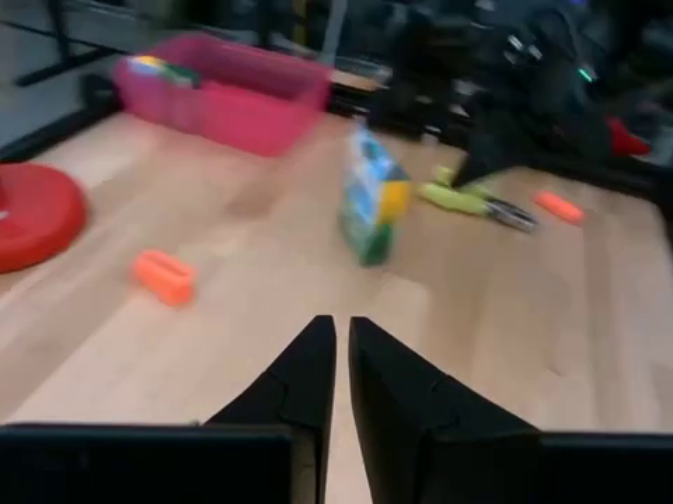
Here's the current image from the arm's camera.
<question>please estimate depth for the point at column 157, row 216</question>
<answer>46.1 cm</answer>
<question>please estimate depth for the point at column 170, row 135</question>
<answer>59.0 cm</answer>
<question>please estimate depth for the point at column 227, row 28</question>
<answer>340.1 cm</answer>
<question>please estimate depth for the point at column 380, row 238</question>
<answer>43.5 cm</answer>
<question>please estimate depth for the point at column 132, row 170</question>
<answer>51.8 cm</answer>
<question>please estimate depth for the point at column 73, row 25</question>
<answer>341.9 cm</answer>
